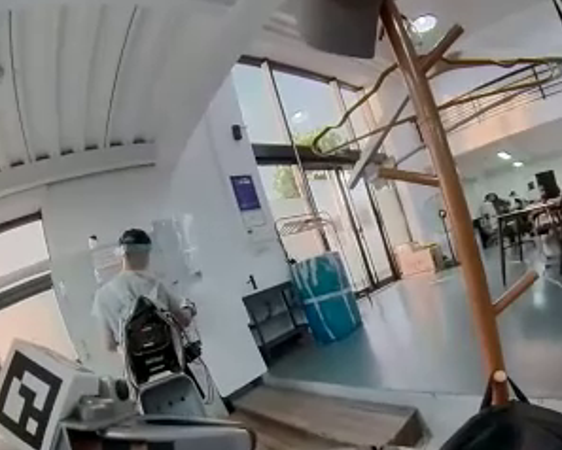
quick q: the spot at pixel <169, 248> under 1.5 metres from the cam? No
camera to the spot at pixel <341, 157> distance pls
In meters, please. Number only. 5.50
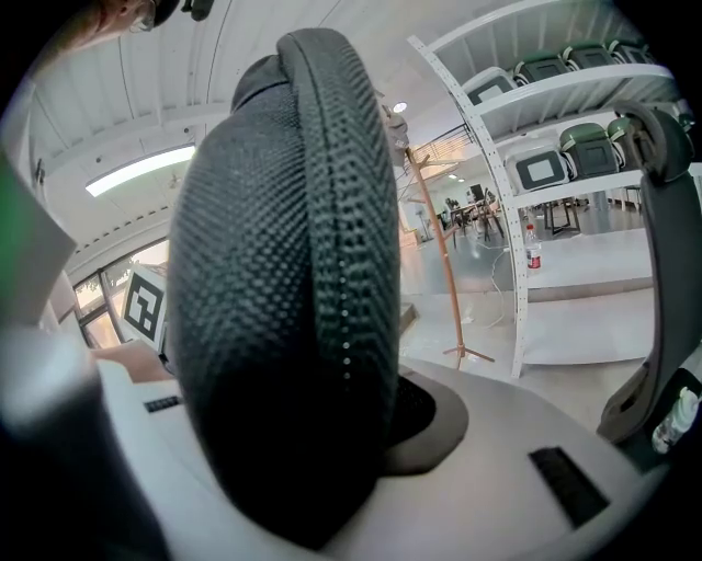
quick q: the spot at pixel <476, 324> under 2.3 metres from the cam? Yes
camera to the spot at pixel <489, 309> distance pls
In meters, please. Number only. 1.22
